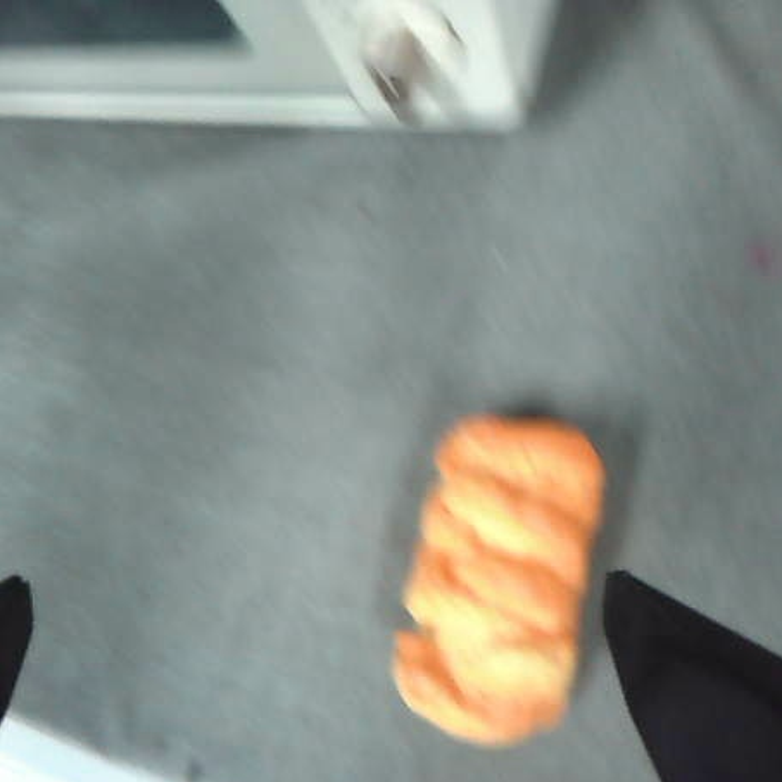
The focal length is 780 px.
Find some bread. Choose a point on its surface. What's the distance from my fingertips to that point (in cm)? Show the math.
Where the fingertips would meet: at (322, 598), depth ~ 12.3 cm
Bread: at (501, 579), depth ~ 26.0 cm
Forward = object depth - fingertip depth = 26.0 - 12.3 = 13.7 cm
Right of the fingertips ~ 6.1 cm
Down from the fingertips ~ 2.6 cm
Distance = sqrt(forward**2 + right**2 + down**2) = sqrt(13.7**2 + 6.1**2 + 2.6**2) = 15.2 cm
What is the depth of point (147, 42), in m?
0.323
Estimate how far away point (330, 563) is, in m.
0.311
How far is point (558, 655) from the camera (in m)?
0.253
